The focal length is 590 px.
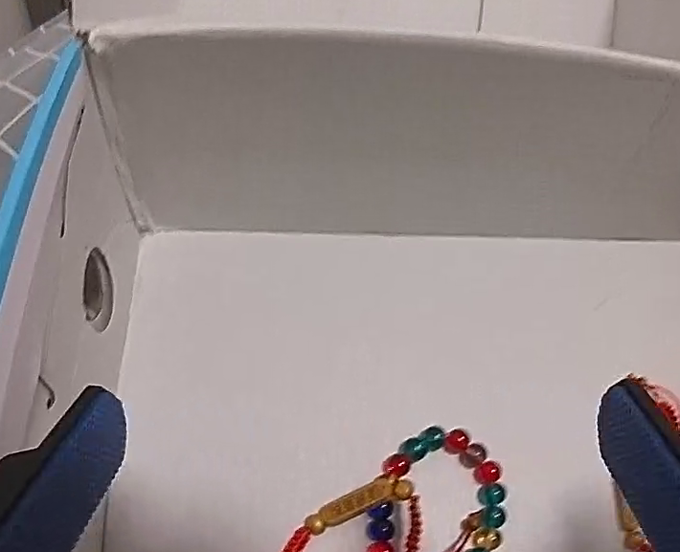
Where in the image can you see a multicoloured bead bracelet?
(475, 483)

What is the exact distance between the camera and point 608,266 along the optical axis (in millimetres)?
298

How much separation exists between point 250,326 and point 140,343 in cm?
5.1

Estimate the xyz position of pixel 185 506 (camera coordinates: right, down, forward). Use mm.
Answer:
(-62, 94, 220)

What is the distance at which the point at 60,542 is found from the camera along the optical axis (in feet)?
0.27

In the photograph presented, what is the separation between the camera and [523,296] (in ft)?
0.93

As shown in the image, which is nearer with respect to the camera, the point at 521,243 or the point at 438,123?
the point at 438,123

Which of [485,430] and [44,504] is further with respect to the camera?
[485,430]

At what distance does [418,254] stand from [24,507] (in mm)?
240

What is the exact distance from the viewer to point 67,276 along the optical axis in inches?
7.56

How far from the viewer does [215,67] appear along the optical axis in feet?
0.67

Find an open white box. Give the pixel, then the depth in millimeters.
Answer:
(402, 121), 231 millimeters

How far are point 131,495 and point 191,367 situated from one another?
0.06m

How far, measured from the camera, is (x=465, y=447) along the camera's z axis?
0.772 feet

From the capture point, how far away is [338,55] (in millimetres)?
203

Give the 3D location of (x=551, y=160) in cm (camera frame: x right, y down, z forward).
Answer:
(9.6, -5.2, 25.3)

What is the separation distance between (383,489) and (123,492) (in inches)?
4.17

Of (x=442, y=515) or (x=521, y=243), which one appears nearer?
(x=442, y=515)

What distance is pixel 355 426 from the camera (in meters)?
0.24

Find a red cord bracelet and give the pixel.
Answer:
(353, 538)
